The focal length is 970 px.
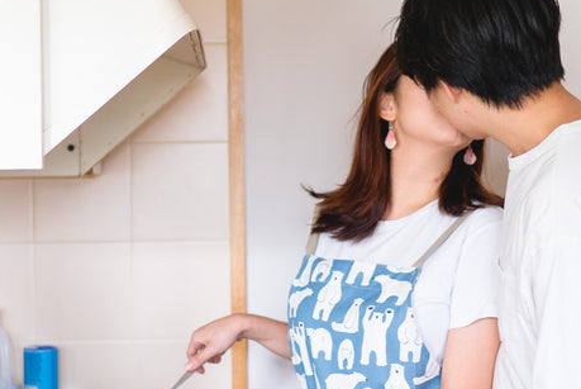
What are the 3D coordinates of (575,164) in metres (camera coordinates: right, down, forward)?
(0.35, -0.04, 1.21)

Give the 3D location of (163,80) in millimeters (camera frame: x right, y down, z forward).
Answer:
(-241, -216, 1847)

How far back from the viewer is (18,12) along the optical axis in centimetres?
127

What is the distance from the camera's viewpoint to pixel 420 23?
51.9 inches

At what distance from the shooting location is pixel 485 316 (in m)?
1.40

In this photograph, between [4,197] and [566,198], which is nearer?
[566,198]

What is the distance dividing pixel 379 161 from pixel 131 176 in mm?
594

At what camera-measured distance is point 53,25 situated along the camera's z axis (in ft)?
4.26

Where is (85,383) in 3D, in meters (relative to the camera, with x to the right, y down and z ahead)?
(-0.42, 0.39, 1.96)

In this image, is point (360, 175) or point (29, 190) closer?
point (360, 175)

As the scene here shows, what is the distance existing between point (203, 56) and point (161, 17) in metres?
0.51

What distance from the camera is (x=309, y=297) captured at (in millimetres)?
1590

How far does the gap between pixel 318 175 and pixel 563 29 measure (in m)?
0.60

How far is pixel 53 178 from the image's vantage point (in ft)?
6.16

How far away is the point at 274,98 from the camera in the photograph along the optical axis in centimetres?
199

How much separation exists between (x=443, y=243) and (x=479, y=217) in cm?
7

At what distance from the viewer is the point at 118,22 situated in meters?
1.30

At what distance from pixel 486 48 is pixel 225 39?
82cm

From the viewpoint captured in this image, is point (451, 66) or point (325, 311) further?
point (325, 311)

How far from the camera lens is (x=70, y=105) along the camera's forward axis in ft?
4.26

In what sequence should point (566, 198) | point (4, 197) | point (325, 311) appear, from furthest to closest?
point (4, 197)
point (325, 311)
point (566, 198)

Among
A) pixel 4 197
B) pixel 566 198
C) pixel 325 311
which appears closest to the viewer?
pixel 566 198

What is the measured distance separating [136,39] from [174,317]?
2.68 feet
